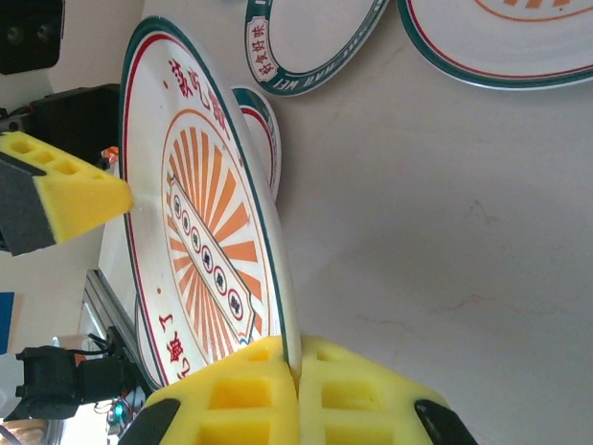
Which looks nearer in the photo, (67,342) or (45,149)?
(45,149)

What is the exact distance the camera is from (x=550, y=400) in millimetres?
171

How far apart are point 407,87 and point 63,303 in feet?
2.712

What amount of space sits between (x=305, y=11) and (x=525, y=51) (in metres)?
0.197

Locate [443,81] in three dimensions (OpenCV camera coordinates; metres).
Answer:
(0.087, -0.083, 0.223)

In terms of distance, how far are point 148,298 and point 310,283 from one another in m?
0.124

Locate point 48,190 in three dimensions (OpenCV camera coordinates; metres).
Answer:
(-0.108, -0.014, 0.161)

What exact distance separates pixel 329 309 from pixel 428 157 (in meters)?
0.127

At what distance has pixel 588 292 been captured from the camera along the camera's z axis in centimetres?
16.4

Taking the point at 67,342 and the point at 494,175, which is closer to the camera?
the point at 494,175

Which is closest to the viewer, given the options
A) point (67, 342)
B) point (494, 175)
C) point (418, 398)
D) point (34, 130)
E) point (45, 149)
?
point (418, 398)

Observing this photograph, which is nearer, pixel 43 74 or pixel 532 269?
pixel 532 269

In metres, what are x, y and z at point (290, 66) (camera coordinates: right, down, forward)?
(-0.005, -0.135, 0.326)

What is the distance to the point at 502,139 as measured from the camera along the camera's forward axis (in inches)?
7.71

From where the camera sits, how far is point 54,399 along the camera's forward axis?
18.72 inches

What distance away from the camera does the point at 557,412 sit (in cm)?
16.9

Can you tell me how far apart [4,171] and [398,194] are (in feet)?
0.682

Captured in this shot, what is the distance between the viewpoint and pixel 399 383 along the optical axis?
0.069 metres

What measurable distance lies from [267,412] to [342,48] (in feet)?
0.906

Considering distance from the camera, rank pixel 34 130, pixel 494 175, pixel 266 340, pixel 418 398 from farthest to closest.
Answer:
pixel 34 130 > pixel 494 175 > pixel 266 340 > pixel 418 398

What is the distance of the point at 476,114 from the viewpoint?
0.207 metres

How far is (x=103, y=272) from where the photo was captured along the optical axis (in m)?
0.718

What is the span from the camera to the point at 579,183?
0.170 m
